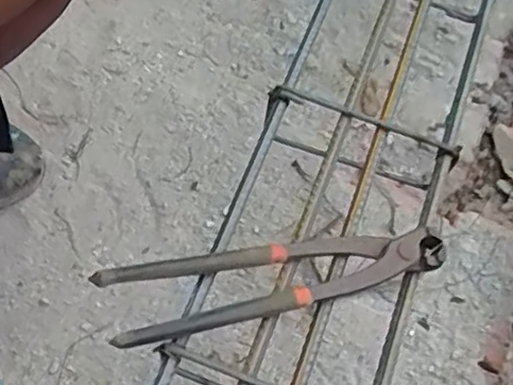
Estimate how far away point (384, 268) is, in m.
0.425
